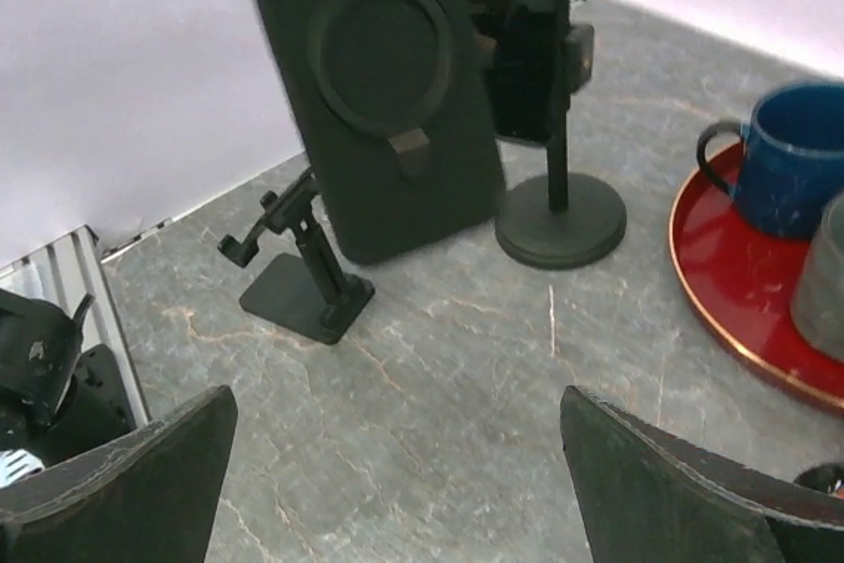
Operator: By how much, and which way, is the black phone at (516, 2) off to the side of the gripper? (in centimeters)
Robot: Right by 7.0 cm
Operator: What's the horizontal offset of the red tray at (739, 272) from the tool tip in this view? (in centimeters)
Robot: Right by 25.9 cm
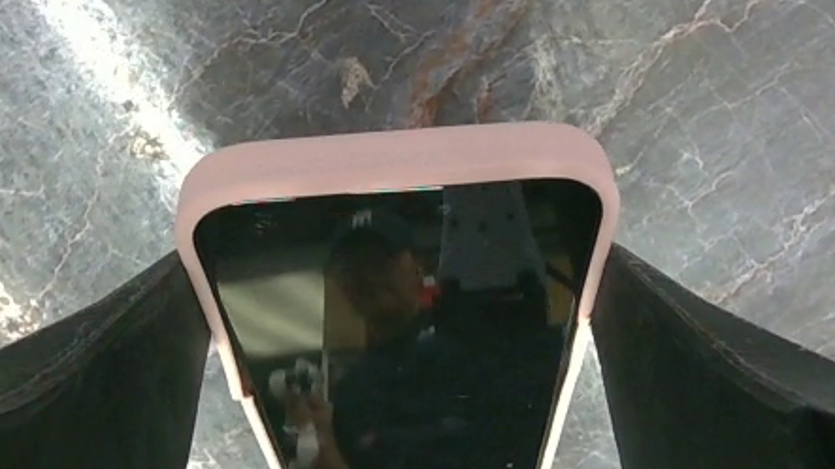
Operator: By how much, and which way, is the pink case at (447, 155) off to the side of the gripper? (in centimeters)
Robot: Right by 0.7 cm
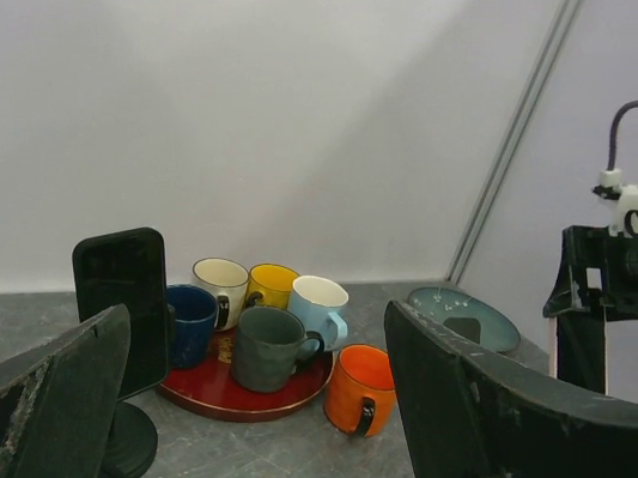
Operator: By how much, and which way, is the phone at (117, 265) off to the side of the gripper? (in centimeters)
Robot: Left by 11.2 cm
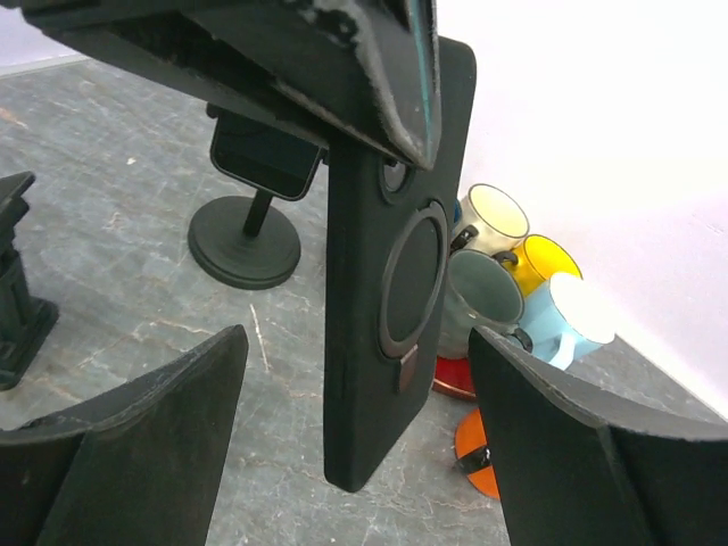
Operator: By how much, and which way, is the black round phone stand at (243, 241) off to the side of the gripper? (in centimeters)
Robot: Left by 11.0 cm
